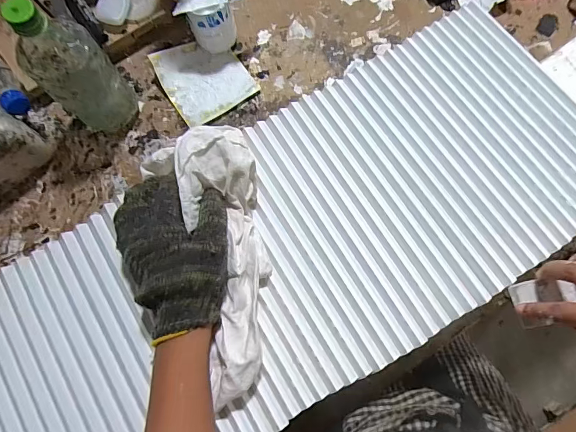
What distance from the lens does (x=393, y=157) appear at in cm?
43.0

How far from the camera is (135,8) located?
54.8cm

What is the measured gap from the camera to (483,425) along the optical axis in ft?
1.25

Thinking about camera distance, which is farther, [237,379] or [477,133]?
[477,133]

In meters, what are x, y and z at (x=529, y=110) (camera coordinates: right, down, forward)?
(0.275, -0.120, 0.427)

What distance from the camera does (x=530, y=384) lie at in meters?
1.13

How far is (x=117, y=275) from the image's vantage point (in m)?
0.41

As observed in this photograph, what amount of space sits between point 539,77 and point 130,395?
21.71 inches

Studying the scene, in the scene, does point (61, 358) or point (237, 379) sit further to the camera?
point (61, 358)

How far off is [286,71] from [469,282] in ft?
1.25

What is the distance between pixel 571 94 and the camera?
0.43m

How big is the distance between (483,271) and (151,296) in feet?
1.04

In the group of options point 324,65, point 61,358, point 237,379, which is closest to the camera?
point 237,379

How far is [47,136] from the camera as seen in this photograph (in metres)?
0.54

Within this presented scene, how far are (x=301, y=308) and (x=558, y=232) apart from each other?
27.8cm

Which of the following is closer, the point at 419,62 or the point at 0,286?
the point at 0,286

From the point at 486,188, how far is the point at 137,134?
44.7cm

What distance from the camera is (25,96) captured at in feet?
1.71

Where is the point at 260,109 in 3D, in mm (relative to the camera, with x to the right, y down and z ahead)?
(-37, -151, 563)

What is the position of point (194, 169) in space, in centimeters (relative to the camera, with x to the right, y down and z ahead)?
(-8.3, -4.1, 36.2)

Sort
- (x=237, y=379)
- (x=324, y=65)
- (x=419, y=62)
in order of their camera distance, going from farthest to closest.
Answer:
(x=324, y=65)
(x=419, y=62)
(x=237, y=379)

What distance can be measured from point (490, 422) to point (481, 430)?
0.111 ft

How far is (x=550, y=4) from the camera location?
57.5 centimetres
